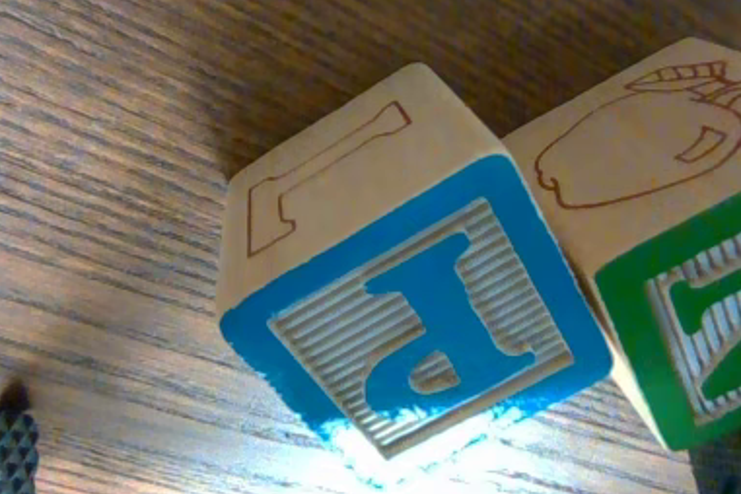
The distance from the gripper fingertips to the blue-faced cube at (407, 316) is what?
Approximately 44 mm.

